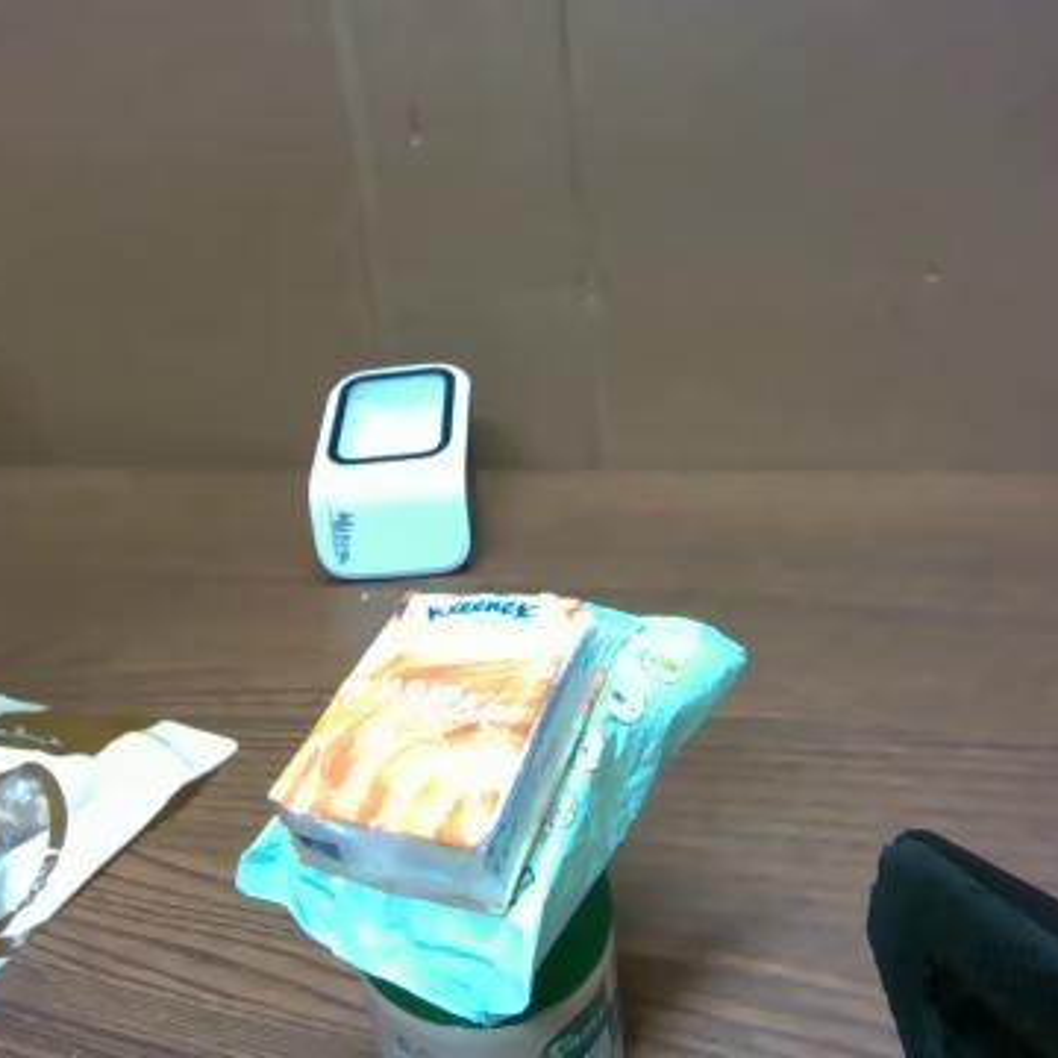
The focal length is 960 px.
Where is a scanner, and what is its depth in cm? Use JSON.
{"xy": [392, 468], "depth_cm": 53.1}
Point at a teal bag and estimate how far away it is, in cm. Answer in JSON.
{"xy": [648, 747], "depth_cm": 23.8}
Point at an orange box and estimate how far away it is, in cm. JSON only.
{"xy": [445, 733], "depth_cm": 20.8}
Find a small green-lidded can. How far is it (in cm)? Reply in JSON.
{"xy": [574, 1015], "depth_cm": 22.0}
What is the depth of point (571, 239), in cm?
58.8
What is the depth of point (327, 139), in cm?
61.7
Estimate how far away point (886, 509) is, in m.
0.535
